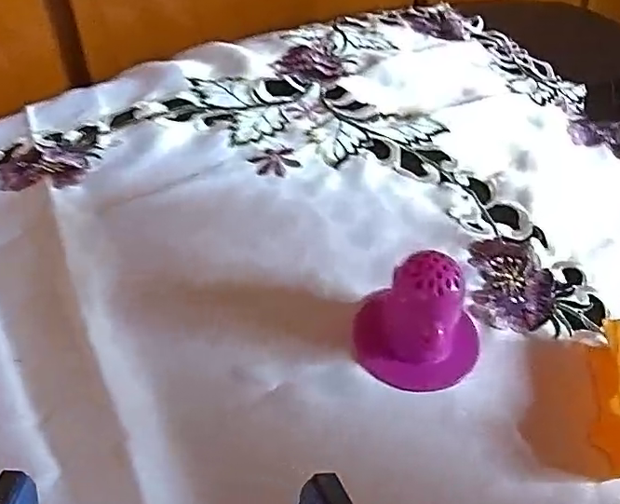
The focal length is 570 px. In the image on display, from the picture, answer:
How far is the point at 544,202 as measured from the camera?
1.040ft

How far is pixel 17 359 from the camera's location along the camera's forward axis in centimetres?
21.9

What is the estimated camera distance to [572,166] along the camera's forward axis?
34.7 centimetres

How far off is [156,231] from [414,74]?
239 millimetres

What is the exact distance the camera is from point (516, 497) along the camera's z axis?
19.1 cm

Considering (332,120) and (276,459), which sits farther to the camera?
(332,120)

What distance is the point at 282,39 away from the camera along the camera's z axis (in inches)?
17.63

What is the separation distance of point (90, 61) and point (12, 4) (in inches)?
3.41

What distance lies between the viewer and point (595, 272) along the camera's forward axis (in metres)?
0.279

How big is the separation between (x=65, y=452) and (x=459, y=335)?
170mm

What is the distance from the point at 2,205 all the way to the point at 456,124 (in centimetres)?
28.9

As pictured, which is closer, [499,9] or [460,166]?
[460,166]

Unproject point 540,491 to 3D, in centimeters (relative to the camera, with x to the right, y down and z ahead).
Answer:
(9.2, 8.5, 19.3)

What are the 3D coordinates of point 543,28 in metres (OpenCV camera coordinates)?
(0.249, -0.230, 0.524)

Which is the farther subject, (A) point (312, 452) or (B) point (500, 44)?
(B) point (500, 44)

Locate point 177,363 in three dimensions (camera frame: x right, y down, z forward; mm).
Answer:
(-54, 46, 226)

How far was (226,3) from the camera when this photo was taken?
0.478m

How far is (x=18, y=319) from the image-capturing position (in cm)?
23.6

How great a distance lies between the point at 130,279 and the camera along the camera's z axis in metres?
0.257

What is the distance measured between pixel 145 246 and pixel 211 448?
0.116 m

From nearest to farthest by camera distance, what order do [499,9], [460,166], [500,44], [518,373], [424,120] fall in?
[518,373] → [460,166] → [424,120] → [500,44] → [499,9]

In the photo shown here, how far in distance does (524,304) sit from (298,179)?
0.139 m

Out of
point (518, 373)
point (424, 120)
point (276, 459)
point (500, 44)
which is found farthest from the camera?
point (500, 44)
